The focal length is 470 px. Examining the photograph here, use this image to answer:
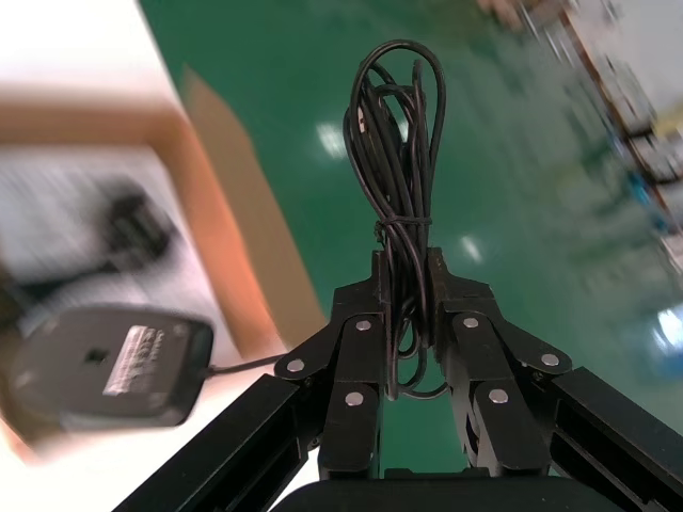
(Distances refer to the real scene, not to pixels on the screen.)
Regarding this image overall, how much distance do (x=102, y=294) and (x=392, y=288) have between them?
12.79 inches

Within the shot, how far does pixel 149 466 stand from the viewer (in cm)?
36.7

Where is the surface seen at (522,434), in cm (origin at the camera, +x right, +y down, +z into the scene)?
(3.1, 3.1, 7.8)

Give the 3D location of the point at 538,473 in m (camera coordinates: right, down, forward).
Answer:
(0.032, 0.036, 0.073)

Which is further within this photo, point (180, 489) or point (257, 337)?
point (257, 337)

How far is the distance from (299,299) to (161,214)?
17.8cm

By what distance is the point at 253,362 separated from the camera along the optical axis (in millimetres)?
435

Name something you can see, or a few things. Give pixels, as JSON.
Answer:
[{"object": "mouse cable", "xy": [399, 128]}]

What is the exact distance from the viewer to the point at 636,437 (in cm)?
7.6

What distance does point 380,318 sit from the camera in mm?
120

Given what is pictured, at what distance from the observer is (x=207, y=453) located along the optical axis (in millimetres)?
79

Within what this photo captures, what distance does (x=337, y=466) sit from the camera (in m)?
0.075

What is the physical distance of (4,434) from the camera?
1.045 ft

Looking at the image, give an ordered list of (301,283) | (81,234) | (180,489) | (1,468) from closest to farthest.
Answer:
1. (180,489)
2. (1,468)
3. (81,234)
4. (301,283)

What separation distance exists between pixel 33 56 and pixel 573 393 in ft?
1.687

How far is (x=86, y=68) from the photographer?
467 millimetres

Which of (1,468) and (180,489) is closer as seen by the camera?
(180,489)

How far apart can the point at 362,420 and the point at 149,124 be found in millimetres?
423
